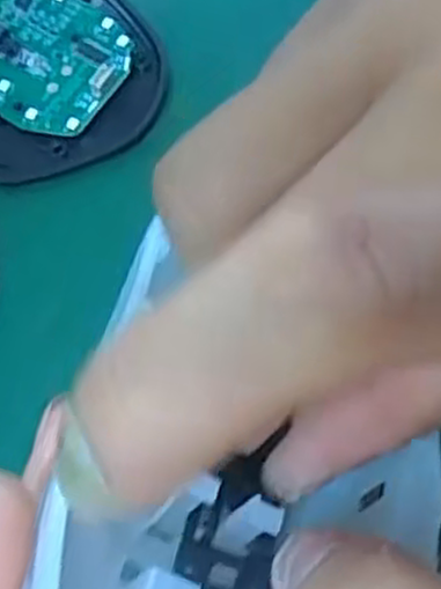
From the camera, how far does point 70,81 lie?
27.0 centimetres

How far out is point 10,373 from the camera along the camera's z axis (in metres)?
0.25

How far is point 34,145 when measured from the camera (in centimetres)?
27.0

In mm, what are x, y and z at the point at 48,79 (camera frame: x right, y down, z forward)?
(-52, -66, 272)

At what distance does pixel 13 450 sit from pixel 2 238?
0.06 metres

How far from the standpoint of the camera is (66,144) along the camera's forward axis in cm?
26.9

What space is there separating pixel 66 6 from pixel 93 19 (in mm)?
11

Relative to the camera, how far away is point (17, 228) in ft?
0.87

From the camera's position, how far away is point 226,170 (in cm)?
11.9

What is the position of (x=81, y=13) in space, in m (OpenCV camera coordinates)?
(-0.043, -0.088, 0.277)

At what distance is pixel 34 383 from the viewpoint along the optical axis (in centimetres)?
25.0

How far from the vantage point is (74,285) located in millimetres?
260

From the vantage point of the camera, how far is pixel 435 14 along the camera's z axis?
0.11m

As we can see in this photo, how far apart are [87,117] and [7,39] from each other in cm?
3.8

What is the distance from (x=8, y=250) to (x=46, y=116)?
42 millimetres

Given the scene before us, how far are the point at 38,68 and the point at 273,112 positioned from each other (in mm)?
173

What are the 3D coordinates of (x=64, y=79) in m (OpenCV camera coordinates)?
(-0.047, -0.066, 0.271)

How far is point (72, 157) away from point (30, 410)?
0.253 feet
